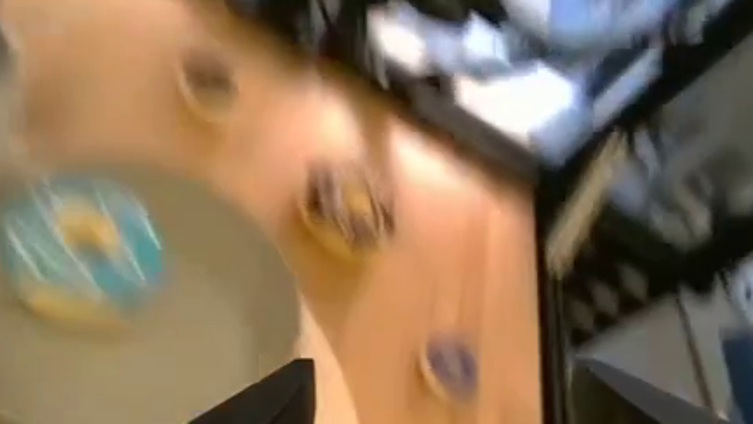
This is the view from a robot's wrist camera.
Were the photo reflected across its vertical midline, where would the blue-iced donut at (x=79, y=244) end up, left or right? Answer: right
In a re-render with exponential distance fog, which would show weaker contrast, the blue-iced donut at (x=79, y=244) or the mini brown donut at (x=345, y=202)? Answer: the mini brown donut
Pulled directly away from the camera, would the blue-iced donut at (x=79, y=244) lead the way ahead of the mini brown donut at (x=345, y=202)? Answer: no
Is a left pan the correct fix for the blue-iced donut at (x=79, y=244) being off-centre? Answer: yes
